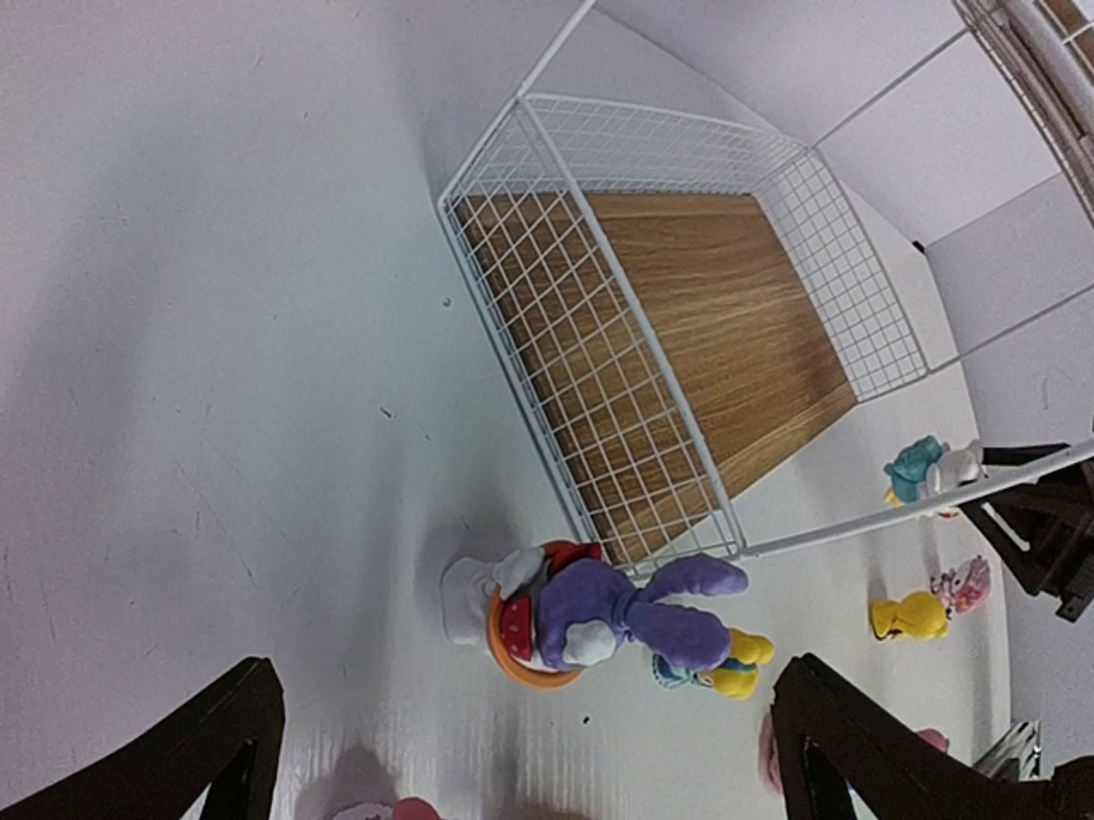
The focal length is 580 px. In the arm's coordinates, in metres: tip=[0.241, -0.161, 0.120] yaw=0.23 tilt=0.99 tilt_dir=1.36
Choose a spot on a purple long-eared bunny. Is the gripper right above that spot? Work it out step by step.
Purple long-eared bunny: at (590, 590)
Going straight down, the gripper lands at: (345, 663)
Gap right in the image ≈ 0.052 m
Gap up in the image ≈ 0.026 m
Image right, in the arm's axes = (cos(yaw), sin(yaw)) = (cos(0.23), sin(0.23)) = (0.974, 0.228)
Image up, in the arm's axes = (-sin(yaw), cos(yaw)) = (-0.228, 0.974)
Move = gap right × image right + gap up × image up = 0.052 × (0.974, 0.228) + 0.026 × (-0.228, 0.974) = (0.045, 0.037) m
New position = tip + move = (0.241, -0.161) + (0.045, 0.037) = (0.286, -0.124) m
Length of the move = √(0.045² + 0.037²) = 0.058 m
Lined up (within 0.02 m)? 0.058 ≥ 0.02, so no
